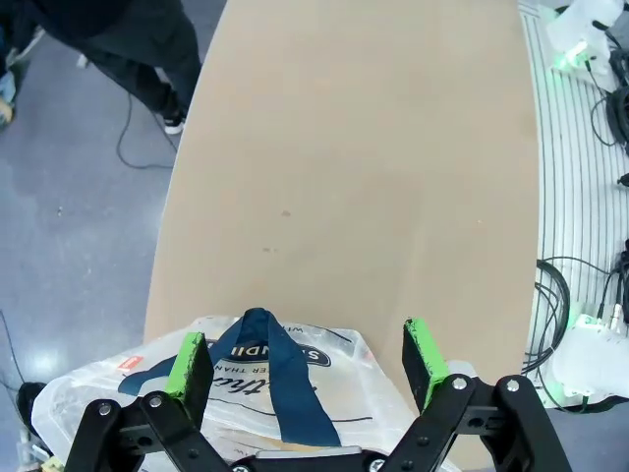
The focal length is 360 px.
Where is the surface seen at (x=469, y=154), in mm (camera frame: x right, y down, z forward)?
(250, -137, 524)

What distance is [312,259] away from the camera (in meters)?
0.509

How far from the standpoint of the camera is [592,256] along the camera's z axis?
25.31 inches

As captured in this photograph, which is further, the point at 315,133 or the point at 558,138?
the point at 558,138

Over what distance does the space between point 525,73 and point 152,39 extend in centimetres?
103.2

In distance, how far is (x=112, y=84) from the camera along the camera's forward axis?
1.533m

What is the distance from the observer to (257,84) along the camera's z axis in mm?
542

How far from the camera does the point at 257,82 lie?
0.543 meters

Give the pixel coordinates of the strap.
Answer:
(284, 379)

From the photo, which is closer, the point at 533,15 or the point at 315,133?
the point at 315,133

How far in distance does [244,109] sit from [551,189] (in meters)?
0.659

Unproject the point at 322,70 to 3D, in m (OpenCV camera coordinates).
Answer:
(0.016, -0.280, 0.543)

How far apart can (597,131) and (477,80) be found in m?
0.465

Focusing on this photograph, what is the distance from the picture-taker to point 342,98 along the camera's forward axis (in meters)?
0.537

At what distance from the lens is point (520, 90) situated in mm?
537

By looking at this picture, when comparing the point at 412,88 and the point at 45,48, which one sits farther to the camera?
the point at 45,48

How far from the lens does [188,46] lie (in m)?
1.088

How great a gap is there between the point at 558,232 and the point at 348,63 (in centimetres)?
56.2
